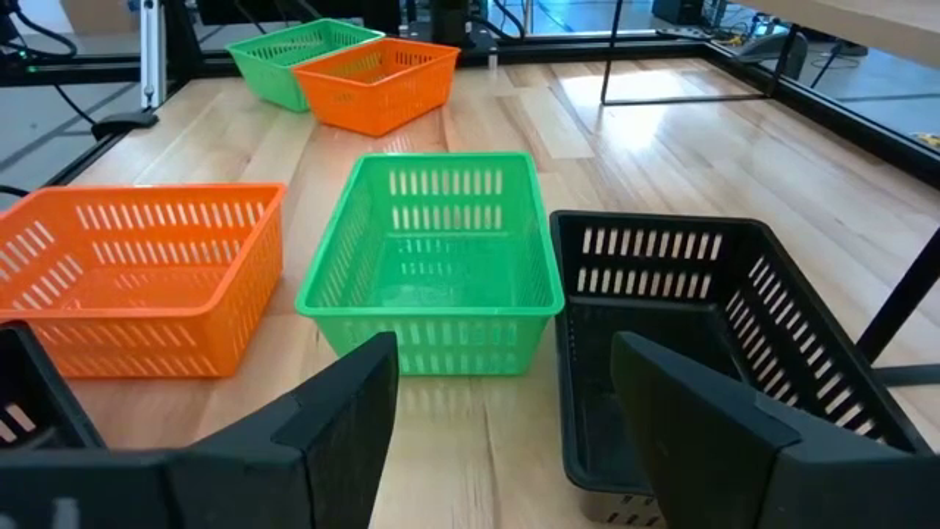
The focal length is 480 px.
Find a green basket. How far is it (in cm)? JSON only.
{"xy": [435, 269], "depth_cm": 30.5}
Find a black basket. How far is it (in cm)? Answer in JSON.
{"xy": [691, 281], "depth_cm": 26.3}
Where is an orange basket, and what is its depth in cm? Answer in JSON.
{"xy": [141, 265], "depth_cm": 30.2}
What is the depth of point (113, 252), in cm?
29.8
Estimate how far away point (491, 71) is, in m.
0.638
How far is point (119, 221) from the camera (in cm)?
28.9
